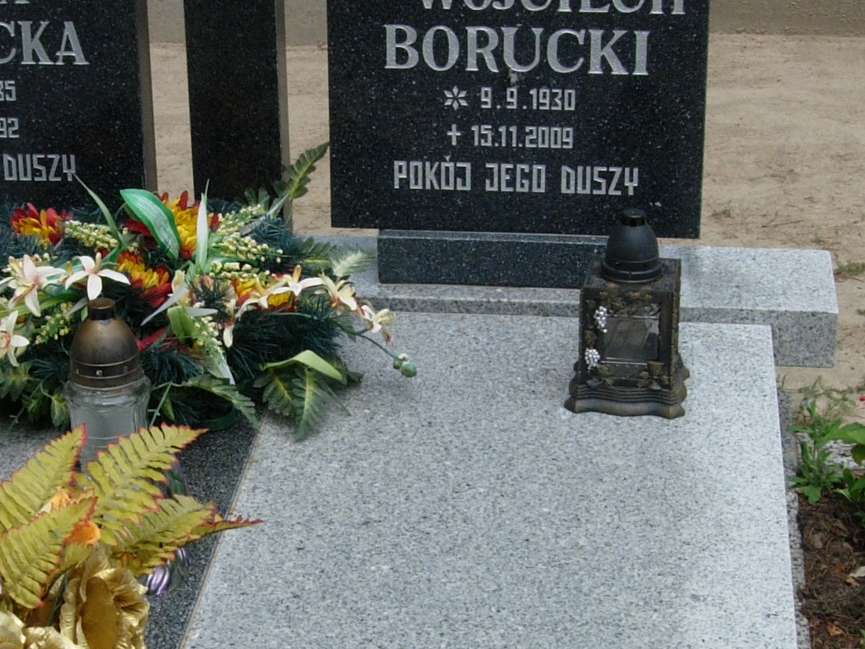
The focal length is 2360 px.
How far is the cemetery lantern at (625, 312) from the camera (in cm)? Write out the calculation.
Edges: (639, 208), (621, 416)
Real span ≈ 26.3 cm
Apparent span = √((639 - 621)² + (416 - 208)²) = 209 px
Depth = focal length · real span / apparent span = 2360 · 26.3 / 209 = 297.0 cm
